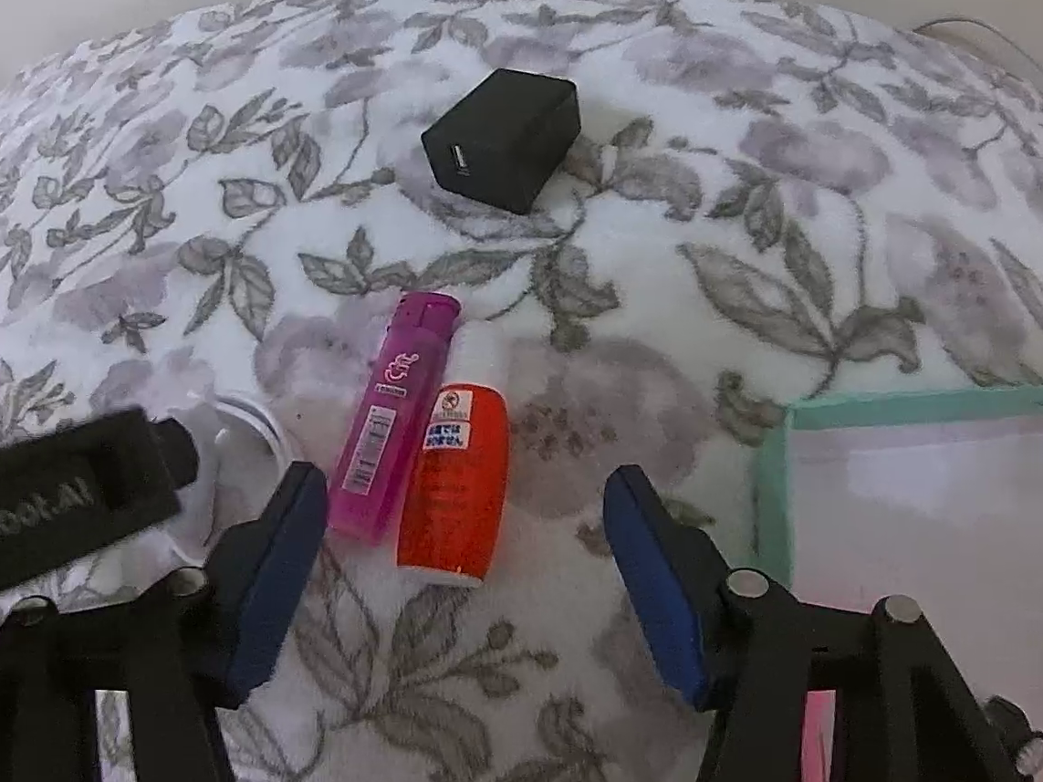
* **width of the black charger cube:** 46mm
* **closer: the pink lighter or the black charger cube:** the pink lighter
